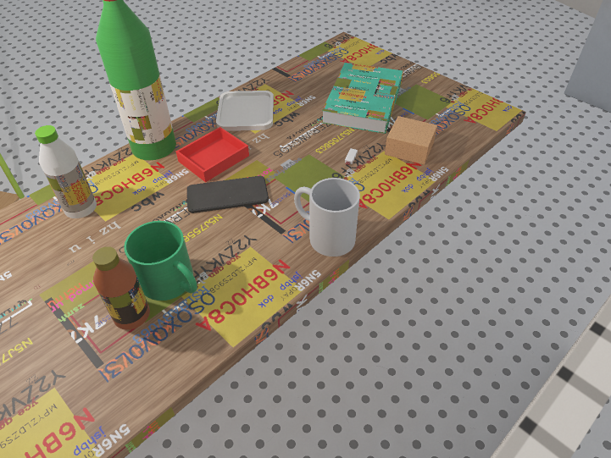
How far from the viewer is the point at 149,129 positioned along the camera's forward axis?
93.9cm

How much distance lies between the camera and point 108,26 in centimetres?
80.7

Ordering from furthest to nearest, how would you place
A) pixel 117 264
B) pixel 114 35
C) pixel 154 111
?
pixel 154 111
pixel 114 35
pixel 117 264

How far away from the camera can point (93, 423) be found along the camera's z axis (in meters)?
0.64

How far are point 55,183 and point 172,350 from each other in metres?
0.35

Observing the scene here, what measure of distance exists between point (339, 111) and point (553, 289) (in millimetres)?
922

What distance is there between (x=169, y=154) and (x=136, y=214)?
16.6 cm

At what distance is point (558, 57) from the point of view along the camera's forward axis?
7.952ft

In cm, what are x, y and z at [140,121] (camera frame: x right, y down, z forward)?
(-29.8, -19.4, 92.2)

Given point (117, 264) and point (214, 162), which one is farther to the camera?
point (214, 162)

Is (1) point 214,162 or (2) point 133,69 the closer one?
(2) point 133,69

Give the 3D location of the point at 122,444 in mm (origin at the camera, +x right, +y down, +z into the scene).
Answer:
(-224, 264, 626)

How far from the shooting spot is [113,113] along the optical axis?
2152 millimetres

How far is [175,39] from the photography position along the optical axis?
8.458 feet

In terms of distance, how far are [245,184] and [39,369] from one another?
439 mm

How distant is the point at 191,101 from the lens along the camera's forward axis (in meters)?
2.21

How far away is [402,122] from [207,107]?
418mm

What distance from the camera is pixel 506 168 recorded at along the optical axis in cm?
189.7

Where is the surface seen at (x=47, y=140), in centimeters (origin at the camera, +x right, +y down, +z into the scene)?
(-39.4, -13.6, 77.7)

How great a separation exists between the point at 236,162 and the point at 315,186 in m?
0.25

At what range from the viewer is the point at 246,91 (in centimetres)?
113.0

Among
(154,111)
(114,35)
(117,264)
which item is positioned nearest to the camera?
(117,264)
